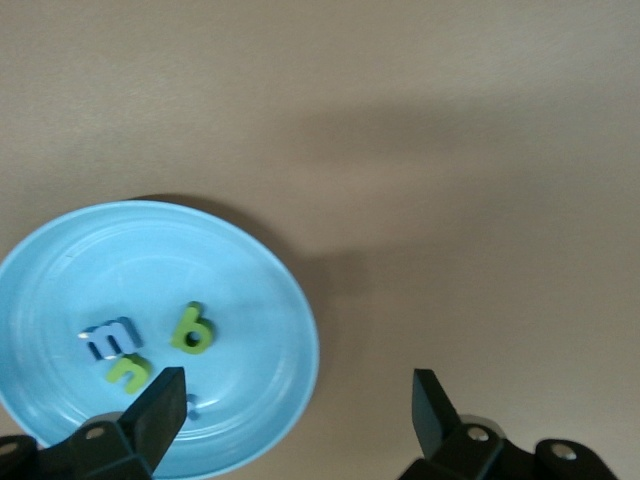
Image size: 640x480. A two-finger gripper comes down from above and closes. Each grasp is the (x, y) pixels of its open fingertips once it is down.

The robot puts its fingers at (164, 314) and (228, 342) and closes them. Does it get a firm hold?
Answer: Yes

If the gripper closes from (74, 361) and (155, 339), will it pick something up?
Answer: Yes

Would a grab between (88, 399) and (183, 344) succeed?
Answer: No

